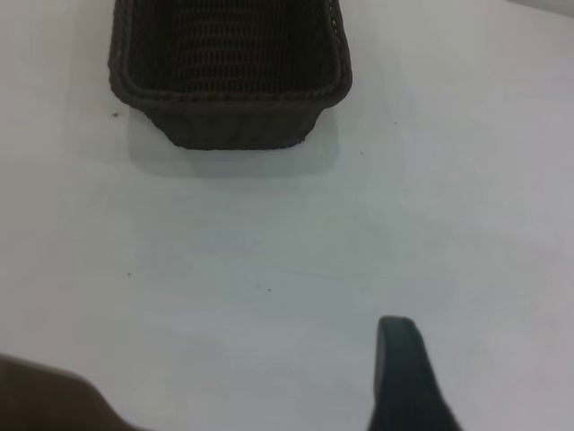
1. I'd like the distance from the camera to the point at (456, 296).
(A) 945mm (B) 476mm
(B)
2. Give me the range from the camera to the point at (289, 415).
(A) 243mm (B) 695mm (C) 411mm
(C)
3. Work out how far the point at (491, 188) is from the camera's viewpoint.
(A) 270mm (B) 135mm (C) 540mm (D) 68mm
(C)
4. Need depth of the point at (395, 204) from the camera.
(A) 1081mm (B) 519mm (C) 249mm
(B)
5. Estimate the distance between the camera and the point at (461, 50).
(A) 638mm (B) 449mm
(A)
